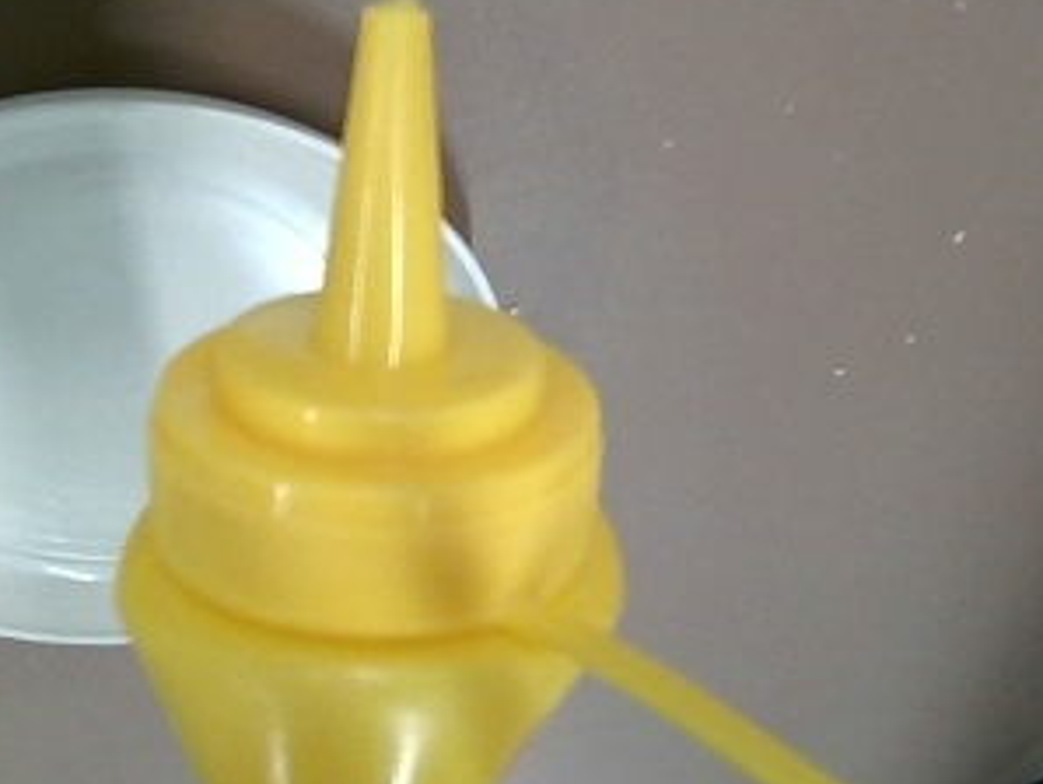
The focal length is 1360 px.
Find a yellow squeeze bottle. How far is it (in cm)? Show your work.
Pixel: (372, 453)
Edge pixels: (151, 474), (573, 680)
Span in pixels = sqrt((573 - 151)**2 + (680 - 474)**2) = 470 px
Real span ~ 3.7 cm
Depth = focal length * real span / span in pixels = 1360 * 3.7 / 470 = 10.7 cm
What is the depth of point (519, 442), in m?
0.107
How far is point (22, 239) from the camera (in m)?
0.328
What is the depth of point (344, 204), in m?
0.111
